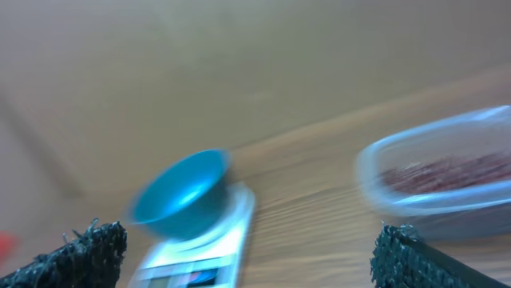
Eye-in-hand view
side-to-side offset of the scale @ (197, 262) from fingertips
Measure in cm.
left 7.7
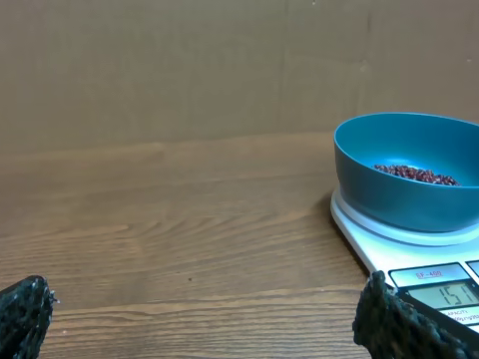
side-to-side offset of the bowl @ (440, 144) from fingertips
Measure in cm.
right 26.5
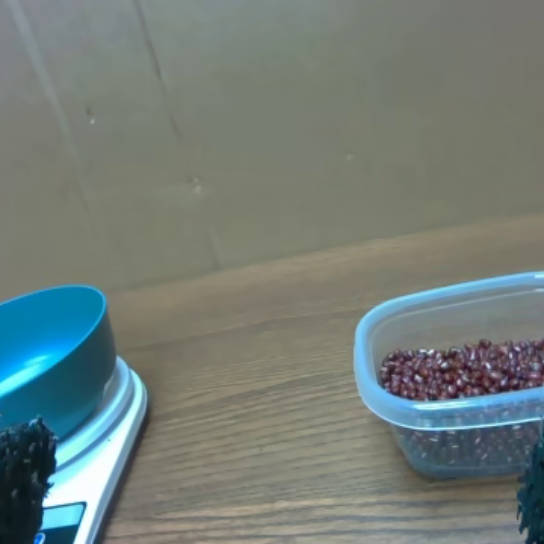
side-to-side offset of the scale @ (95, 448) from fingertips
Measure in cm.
left 14.5
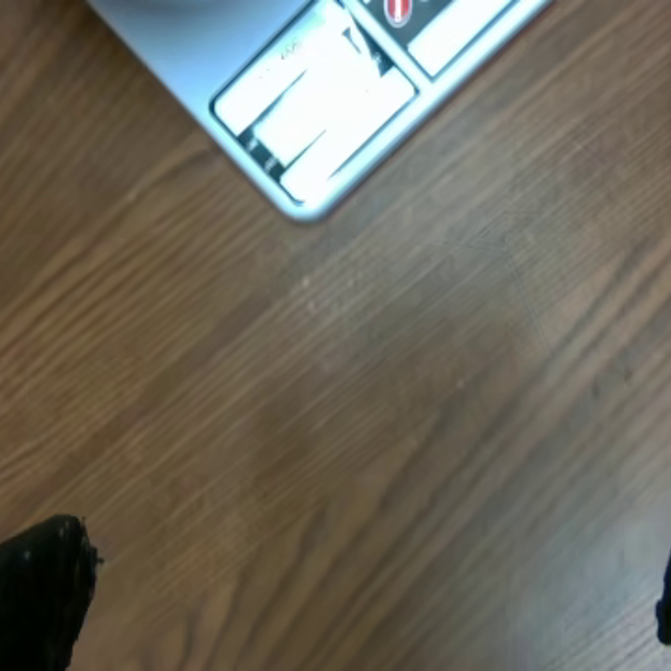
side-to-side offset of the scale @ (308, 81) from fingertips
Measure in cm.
left 3.2
